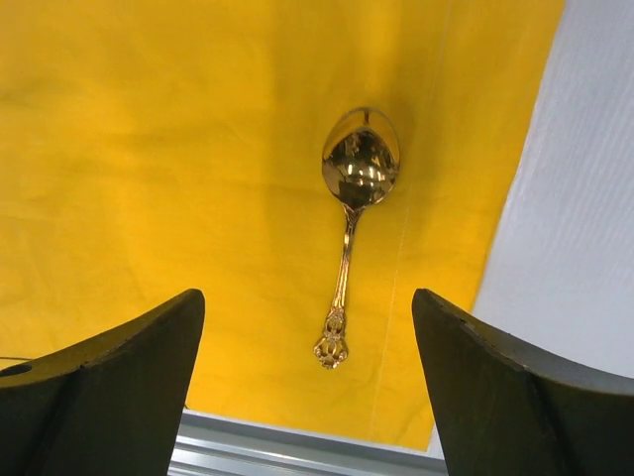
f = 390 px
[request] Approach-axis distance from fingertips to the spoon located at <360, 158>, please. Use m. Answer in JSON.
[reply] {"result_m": 0.047}
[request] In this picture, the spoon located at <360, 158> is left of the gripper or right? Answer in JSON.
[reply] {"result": "right"}
